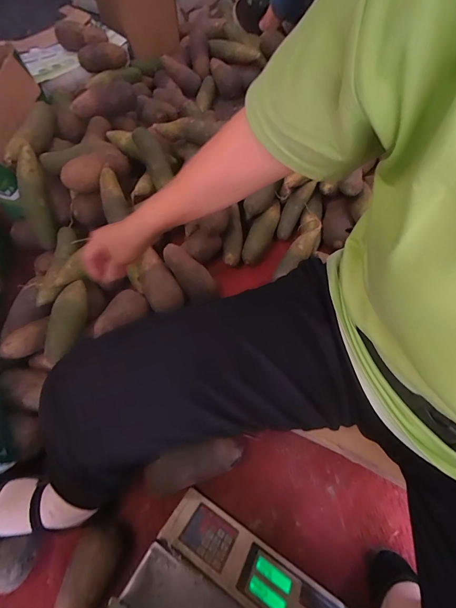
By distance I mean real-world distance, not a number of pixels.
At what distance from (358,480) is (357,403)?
31.1cm

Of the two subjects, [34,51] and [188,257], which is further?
[34,51]

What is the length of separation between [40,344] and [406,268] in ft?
2.17

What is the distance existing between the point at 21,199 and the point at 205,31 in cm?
91.6

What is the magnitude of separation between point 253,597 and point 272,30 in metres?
1.52

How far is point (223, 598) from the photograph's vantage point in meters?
0.43

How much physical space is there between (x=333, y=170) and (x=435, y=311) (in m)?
0.17

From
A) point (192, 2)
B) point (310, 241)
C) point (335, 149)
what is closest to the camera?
point (335, 149)

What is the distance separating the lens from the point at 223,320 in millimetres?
308

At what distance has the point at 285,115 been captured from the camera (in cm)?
26.1

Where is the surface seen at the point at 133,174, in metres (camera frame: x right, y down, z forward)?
(-0.253, -0.346, 0.842)

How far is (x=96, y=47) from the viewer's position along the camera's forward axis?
99.1cm

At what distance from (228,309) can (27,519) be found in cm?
46.0

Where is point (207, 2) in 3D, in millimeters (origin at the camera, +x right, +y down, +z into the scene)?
(-85, -1237, 1293)

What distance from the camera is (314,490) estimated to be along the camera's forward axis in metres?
0.57

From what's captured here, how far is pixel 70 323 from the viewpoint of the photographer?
2.015 ft

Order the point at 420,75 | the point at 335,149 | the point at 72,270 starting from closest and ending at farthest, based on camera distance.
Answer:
the point at 420,75
the point at 335,149
the point at 72,270

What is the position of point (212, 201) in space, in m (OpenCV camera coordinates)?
(-0.019, -0.127, 0.390)

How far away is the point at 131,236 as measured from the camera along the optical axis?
15.97 inches

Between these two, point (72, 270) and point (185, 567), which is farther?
point (72, 270)

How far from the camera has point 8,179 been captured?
69.0 centimetres

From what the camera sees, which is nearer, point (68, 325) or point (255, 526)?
point (255, 526)

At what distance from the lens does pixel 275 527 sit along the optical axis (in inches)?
21.51
